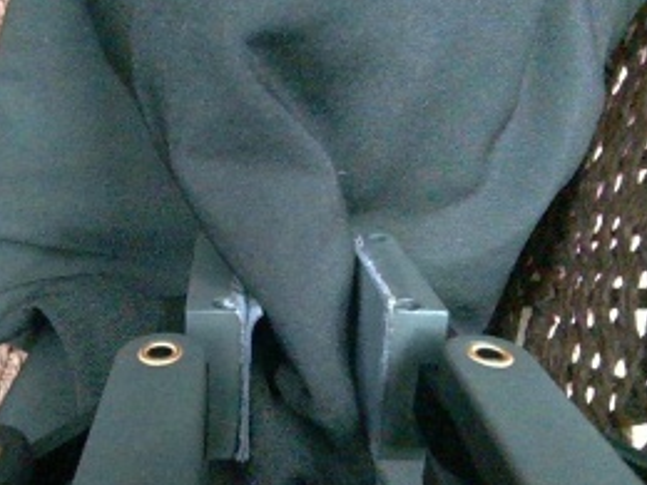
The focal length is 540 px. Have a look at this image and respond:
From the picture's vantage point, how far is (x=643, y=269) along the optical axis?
0.562 ft

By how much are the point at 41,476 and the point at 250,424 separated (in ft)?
0.101

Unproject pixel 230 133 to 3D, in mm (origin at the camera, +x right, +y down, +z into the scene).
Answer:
(-13, -15, 71)

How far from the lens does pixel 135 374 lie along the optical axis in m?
0.064

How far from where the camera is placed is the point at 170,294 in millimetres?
108

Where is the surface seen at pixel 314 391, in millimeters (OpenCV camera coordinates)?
(-2, 22, 82)

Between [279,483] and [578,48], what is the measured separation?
0.094 metres

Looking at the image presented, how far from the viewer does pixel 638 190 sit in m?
0.184

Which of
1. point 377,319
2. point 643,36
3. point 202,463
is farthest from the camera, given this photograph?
point 643,36

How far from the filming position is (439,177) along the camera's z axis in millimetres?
96

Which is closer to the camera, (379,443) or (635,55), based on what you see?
(379,443)

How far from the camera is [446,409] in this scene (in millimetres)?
69

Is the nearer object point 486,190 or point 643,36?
point 486,190

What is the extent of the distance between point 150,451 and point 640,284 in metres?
0.161

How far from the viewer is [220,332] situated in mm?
72

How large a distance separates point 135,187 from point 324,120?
48 millimetres

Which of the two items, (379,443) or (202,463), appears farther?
(379,443)

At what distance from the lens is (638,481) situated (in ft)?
0.177

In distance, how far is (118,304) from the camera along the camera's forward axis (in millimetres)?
105

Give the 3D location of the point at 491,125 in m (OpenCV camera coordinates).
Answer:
(0.028, -0.020, 0.096)

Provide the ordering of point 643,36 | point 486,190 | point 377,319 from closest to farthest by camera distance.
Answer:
point 377,319, point 486,190, point 643,36
